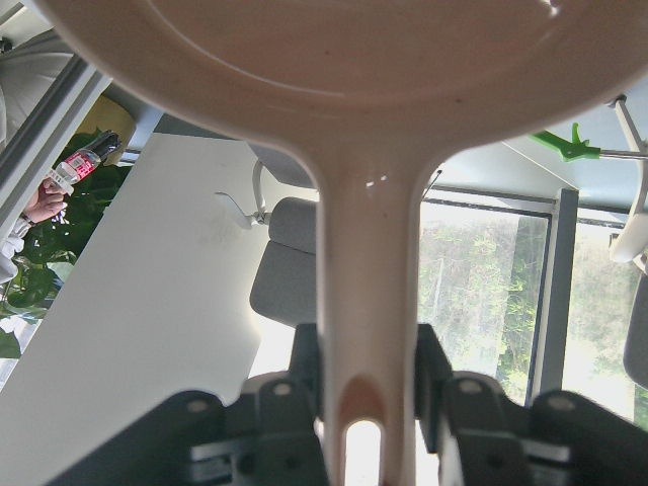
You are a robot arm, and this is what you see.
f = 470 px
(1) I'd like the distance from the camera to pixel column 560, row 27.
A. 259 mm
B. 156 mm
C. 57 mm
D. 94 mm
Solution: B
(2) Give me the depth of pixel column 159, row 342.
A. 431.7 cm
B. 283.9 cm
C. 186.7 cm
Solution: C
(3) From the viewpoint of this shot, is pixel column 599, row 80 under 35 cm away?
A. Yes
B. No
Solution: A
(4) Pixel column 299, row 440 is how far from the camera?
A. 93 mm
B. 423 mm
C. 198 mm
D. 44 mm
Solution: A
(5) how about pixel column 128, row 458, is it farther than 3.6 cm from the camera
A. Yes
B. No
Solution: A
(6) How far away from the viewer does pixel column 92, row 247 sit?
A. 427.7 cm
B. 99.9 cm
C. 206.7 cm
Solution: C
